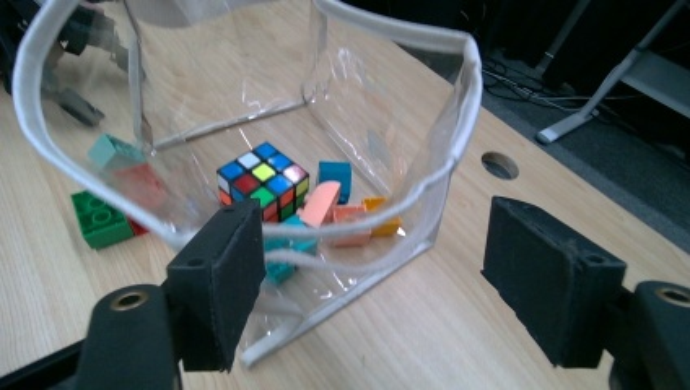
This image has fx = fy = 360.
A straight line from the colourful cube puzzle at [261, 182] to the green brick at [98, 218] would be 13.6 centimeters long.
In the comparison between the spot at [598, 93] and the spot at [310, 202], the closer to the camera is the spot at [310, 202].
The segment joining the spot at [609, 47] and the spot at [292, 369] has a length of 225.9 centimeters.
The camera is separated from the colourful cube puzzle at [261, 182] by 28.8 centimeters.
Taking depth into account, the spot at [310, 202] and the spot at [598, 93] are 196.3 centimeters apart.
